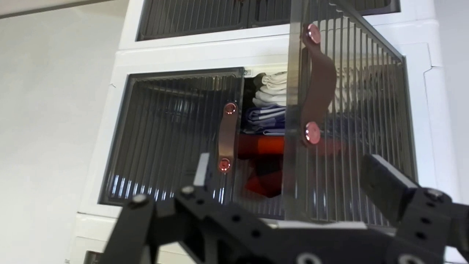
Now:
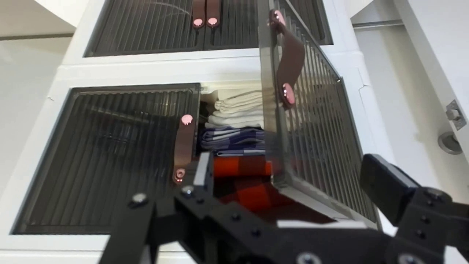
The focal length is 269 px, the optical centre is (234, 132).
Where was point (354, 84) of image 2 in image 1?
[418, 66]
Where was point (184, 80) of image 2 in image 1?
[229, 64]
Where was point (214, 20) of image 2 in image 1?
out of view
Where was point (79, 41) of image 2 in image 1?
[130, 22]
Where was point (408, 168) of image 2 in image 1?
out of view
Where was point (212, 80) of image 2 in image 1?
[256, 64]
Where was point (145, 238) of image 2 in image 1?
on the gripper
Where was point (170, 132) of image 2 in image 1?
[216, 120]
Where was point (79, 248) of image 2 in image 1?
hidden
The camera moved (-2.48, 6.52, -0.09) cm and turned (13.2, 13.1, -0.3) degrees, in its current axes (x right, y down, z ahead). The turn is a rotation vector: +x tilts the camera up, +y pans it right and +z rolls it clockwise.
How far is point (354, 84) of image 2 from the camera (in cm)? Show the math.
Same point in image 1: (418, 66)
Lens distortion: small
With the camera's turn undone = (418, 66) rotated by (-13.2, -13.1, 0.3) degrees = (335, 134)
Disparity in y = 134 - 84 = 50 px
Pixels from centre = 134 - 132 = 2 px
Depth = (focal length * move down - pixels from centre * move ahead) / disparity = (269 * 6.52 - 2 * (-0.09)) / 50 = (1753.88 - (-0.18)) / 50 = 1754.06 / 50 = 35.1 cm
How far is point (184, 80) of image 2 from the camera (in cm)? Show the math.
Same point in image 1: (229, 64)
Lens distortion: small
With the camera's turn undone = (229, 64) rotated by (-13.2, -13.1, 0.3) degrees = (167, 126)
Disparity in y = 126 - 80 = 46 px
Pixels from centre = 126 - 132 = -6 px
Depth = (focal length * move down - pixels from centre * move ahead) / disparity = (269 * 6.52 - (-6) * (-0.09)) / 46 = (1753.88 - 0.54) / 46 = 1753.34 / 46 = 38.1 cm
